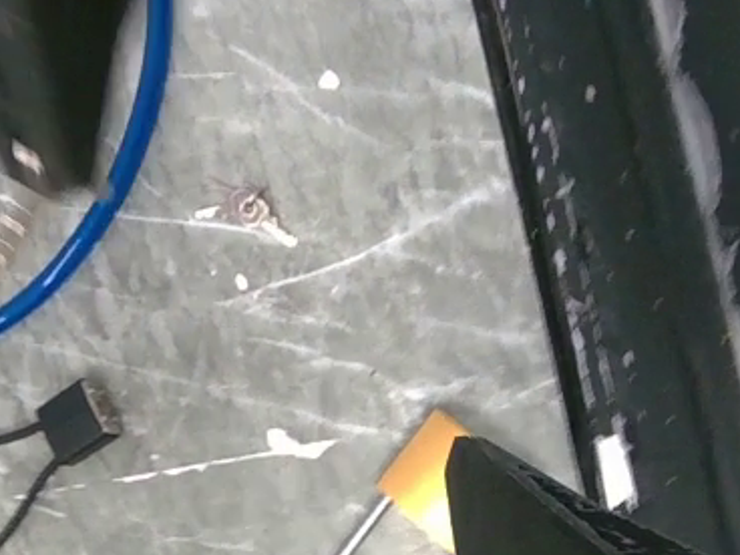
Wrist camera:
### Less than 800 millimetres between the lens and the spot at [556, 308]?
Yes.

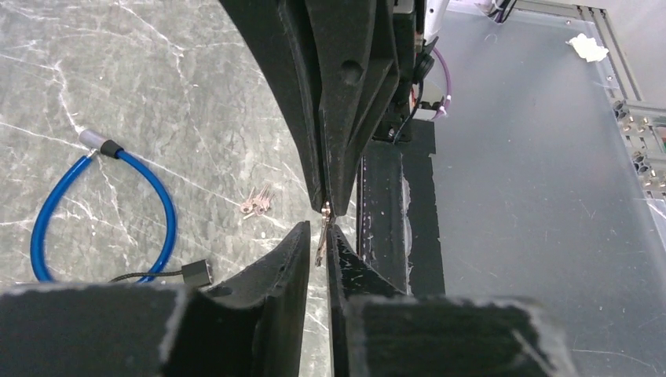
### Less than 1400 millimetres between the lens and the spot at [607, 189]?
Yes.

